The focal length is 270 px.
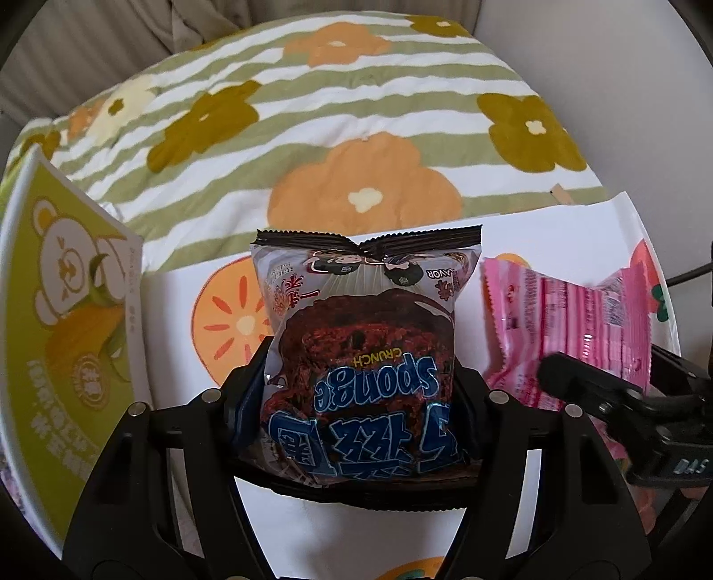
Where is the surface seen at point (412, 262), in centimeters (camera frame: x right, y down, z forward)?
(2.1, -0.5, 10.1)

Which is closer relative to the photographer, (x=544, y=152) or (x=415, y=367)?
(x=415, y=367)

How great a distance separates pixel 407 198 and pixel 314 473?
39.0 cm

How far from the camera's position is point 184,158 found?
0.430 metres

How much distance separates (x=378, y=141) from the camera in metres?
0.447

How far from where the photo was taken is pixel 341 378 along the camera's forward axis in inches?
3.03

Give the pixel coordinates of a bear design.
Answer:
[67, 321]

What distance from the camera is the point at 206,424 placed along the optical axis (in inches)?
2.43

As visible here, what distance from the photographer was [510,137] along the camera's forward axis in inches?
17.66

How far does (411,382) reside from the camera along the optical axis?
0.245 ft

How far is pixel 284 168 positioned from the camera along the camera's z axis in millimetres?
422

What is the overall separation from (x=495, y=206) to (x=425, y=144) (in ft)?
0.549

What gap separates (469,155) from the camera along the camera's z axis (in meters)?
0.432

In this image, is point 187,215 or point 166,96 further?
point 166,96

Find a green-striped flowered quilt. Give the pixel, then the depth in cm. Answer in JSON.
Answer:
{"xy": [311, 111], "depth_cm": 47.8}

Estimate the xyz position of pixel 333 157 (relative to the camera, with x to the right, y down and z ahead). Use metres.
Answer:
(-0.036, -0.199, 0.430)

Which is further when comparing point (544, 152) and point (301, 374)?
point (544, 152)

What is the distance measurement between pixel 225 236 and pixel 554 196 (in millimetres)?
565

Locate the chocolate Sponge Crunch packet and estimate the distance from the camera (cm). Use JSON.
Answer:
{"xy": [363, 343], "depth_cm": 8.1}

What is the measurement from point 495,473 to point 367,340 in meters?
0.054
